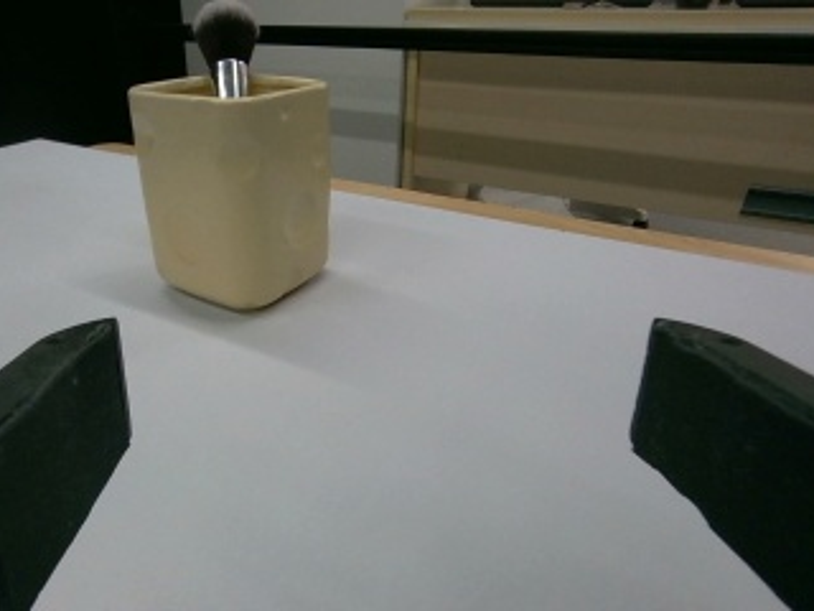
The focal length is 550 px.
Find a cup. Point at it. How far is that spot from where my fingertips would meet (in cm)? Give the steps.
Where the fingertips would meet: at (373, 336), depth ≈ 11.2 cm
Cup: at (235, 154), depth ≈ 24.7 cm
Ahead = object depth − fingertip depth = 24.7 − 11.2 = 13.5 cm
Right of the fingertips ≈ -5.1 cm
Down from the fingertips ≈ -7.4 cm
Straight-line distance = √(ahead² + right² + down²) = √(13.5² + (-5.1)² + (-7.4)²) = 16.2 cm
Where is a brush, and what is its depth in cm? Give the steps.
Location: (235, 31)
Edges: (202, 49), (253, 49)
Size in pixels = 253 − 202 = 51 px
Real size ≈ 2.7 cm
Distance = focal length × real size ÷ size in pixels = 550 × 2.7 ÷ 51 = 29.1 cm
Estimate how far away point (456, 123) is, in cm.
144.5
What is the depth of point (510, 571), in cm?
16.1
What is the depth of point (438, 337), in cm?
27.4
